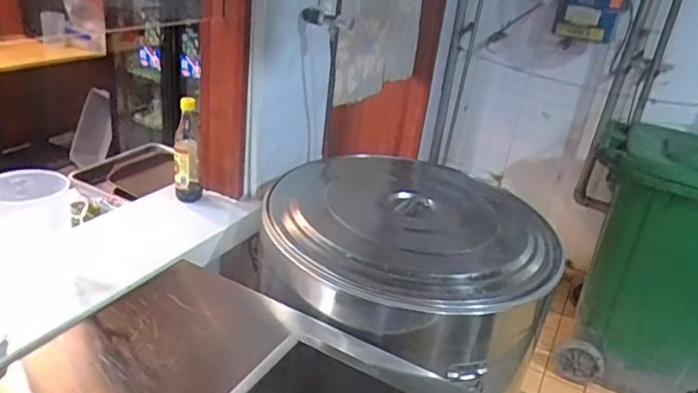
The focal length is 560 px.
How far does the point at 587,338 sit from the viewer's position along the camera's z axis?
2234 millimetres

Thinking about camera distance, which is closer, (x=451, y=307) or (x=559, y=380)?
(x=451, y=307)

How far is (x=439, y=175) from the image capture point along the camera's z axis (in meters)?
1.45

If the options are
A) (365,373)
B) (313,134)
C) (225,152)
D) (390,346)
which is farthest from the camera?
(313,134)

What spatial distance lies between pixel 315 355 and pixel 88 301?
41.8cm

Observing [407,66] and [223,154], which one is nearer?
[223,154]

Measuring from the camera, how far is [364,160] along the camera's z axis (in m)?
1.56

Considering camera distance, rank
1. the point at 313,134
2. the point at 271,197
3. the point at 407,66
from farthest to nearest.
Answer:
1. the point at 407,66
2. the point at 313,134
3. the point at 271,197

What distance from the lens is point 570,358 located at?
2.25 meters

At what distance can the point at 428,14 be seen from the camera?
6.045ft

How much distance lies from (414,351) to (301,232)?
0.31m

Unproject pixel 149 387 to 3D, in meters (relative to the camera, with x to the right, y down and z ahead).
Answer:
(-0.303, 0.290, 0.849)

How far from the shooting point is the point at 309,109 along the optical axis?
1476 millimetres

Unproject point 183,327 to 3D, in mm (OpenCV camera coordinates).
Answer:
(-284, 227, 963)

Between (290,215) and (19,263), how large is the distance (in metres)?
0.49

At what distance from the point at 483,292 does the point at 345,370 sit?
0.986ft

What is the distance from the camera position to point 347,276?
3.292 ft

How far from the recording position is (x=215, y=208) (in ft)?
4.48

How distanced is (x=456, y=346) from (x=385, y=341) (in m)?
0.13

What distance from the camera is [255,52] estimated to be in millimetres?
1255

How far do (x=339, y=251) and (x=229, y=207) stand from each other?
0.44m

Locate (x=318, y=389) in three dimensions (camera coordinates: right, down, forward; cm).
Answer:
(-5.2, 32.7, 94.4)

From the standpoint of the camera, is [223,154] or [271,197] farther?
[223,154]
